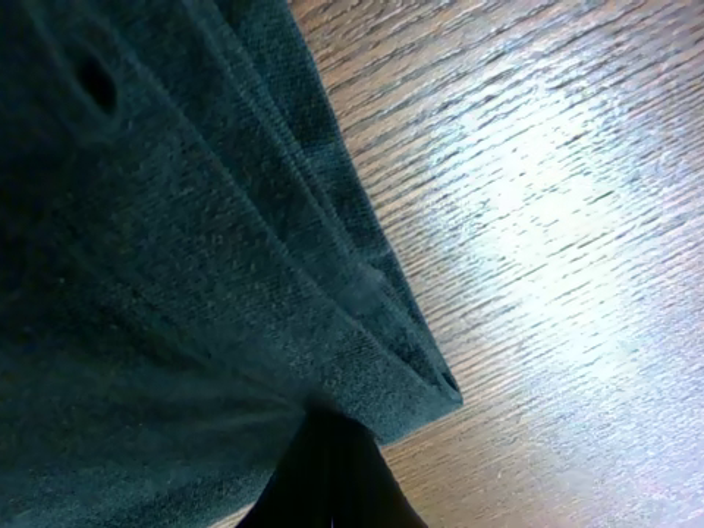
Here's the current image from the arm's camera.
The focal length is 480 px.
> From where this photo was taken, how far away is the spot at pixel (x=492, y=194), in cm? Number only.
8.0
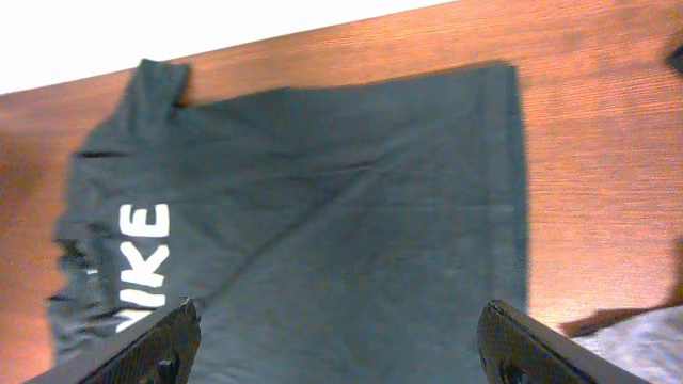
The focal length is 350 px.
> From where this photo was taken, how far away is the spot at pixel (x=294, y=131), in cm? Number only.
44.1
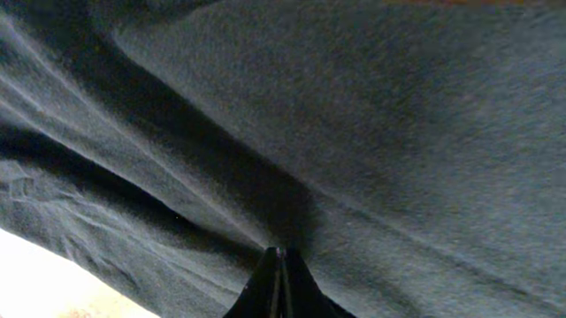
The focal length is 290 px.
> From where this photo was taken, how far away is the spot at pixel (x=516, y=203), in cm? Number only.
6.9
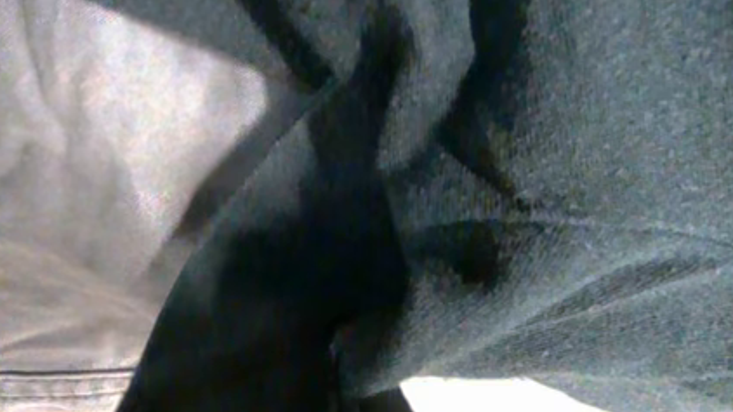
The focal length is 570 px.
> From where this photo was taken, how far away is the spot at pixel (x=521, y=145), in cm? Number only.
7.6
